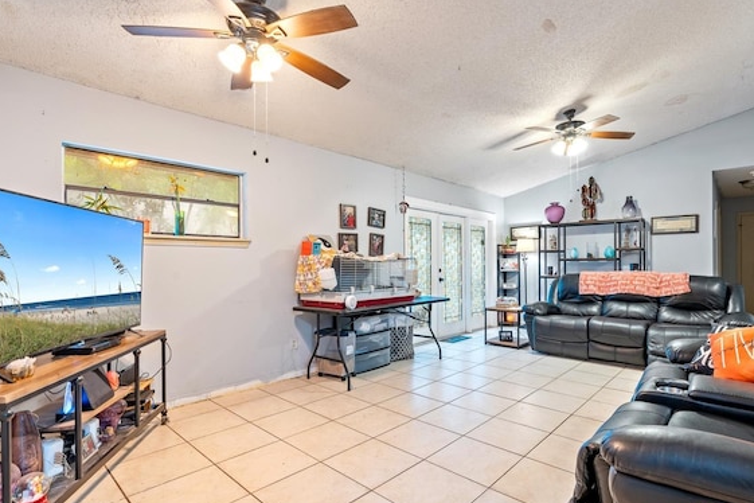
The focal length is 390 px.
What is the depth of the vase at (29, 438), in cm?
178.7
